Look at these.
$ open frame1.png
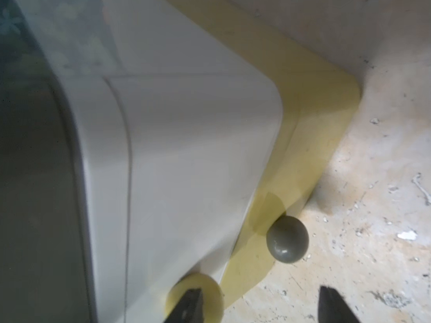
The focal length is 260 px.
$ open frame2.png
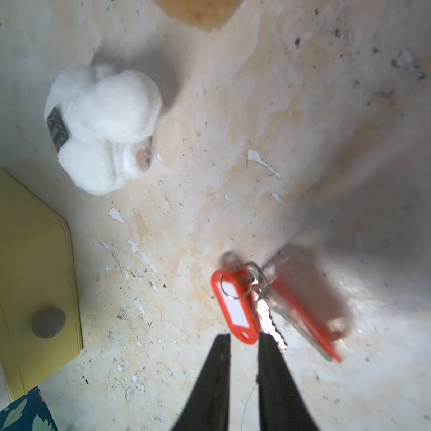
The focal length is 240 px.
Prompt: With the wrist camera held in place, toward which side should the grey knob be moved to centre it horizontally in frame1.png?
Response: left

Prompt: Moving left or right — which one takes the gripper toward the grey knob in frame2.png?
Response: left

